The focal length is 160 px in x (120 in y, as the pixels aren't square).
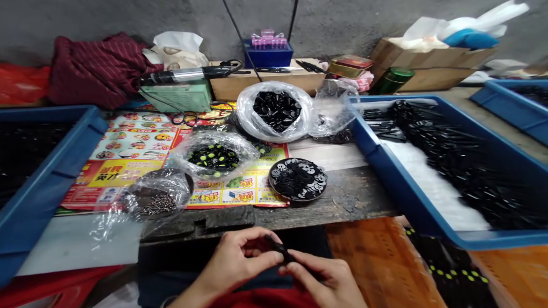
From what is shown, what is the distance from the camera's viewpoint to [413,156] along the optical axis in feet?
1.41

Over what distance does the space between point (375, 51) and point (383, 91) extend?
0.563ft

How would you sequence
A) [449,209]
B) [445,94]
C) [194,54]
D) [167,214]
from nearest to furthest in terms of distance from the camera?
[167,214]
[449,209]
[194,54]
[445,94]

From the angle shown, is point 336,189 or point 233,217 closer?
point 233,217

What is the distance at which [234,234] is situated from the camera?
0.24 metres

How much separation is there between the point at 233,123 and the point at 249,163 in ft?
0.49

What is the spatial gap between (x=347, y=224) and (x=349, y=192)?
1.319ft

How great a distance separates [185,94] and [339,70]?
47.8cm

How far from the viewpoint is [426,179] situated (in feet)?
1.29

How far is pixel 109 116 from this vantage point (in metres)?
0.41

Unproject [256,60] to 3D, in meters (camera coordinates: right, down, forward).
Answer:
(-0.049, -0.340, 0.413)

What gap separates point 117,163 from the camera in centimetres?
34.0

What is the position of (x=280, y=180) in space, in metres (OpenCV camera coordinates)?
(0.012, 0.069, 0.339)

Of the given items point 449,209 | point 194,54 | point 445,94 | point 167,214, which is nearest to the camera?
point 167,214

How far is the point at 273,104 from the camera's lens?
0.39 m

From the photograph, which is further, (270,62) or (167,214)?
(270,62)

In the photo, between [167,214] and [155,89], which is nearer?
[167,214]

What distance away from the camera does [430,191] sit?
1.238 feet

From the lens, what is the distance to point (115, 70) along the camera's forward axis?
1.013 ft

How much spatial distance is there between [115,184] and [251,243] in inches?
12.28

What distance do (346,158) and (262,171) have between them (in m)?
0.21

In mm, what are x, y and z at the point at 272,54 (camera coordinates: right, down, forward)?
(-3, -362, 414)

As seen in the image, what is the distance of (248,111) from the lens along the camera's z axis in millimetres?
350
